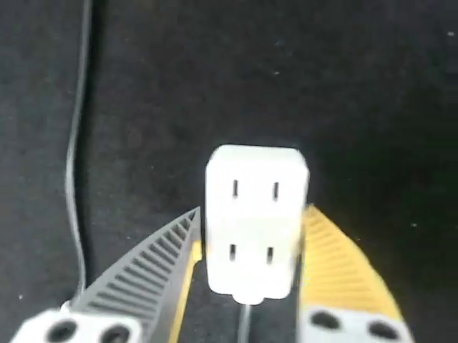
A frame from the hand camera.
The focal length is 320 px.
- Compute the real length of the white outlet block.
(a) 0.028 m
(b) 0.043 m
(c) 0.064 m
(d) 0.019 m
- c
- How much jaw opening does the white outlet block require?
(a) 0.009 m
(b) 0.035 m
(c) 0.069 m
(d) 0.018 m
- b
